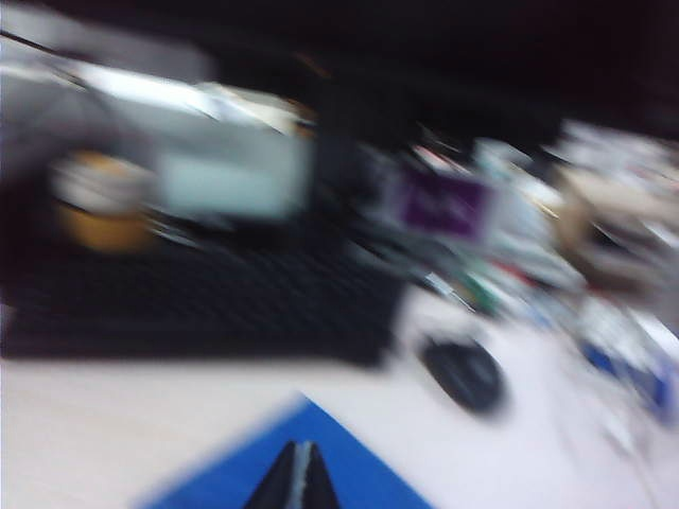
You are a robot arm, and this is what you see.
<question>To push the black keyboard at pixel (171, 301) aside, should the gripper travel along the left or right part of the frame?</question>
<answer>Left</answer>
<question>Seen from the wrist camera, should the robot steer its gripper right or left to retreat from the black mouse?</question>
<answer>Left</answer>
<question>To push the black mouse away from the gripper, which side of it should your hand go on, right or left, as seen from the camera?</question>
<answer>Left</answer>
